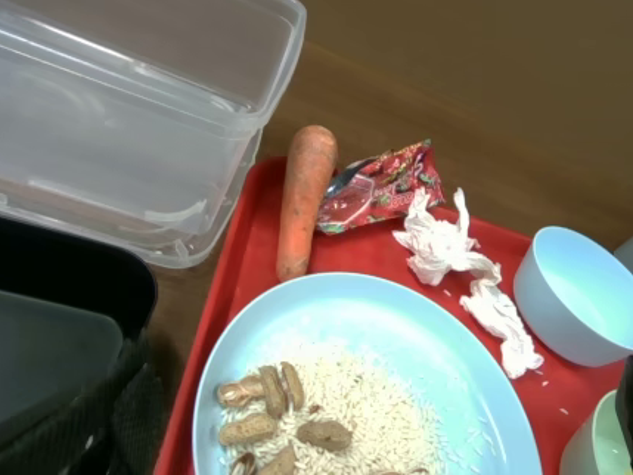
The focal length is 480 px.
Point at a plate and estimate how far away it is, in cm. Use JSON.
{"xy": [356, 310], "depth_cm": 29.4}
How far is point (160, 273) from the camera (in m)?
0.26
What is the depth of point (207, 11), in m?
0.35
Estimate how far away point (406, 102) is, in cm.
57.6
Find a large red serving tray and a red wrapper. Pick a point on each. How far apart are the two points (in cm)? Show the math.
Large red serving tray: pixel (363, 251), depth ≈ 34.8 cm
Red wrapper: pixel (374, 201), depth ≈ 37.5 cm
Difference across the image ≈ 3.7 cm
Depth difference = 37.5 - 34.8 = 2.7 cm
Total distance = sqrt(difference across the image^2 + depth difference^2) = sqrt(3.7^2 + 2.7^2) = 4.6 cm
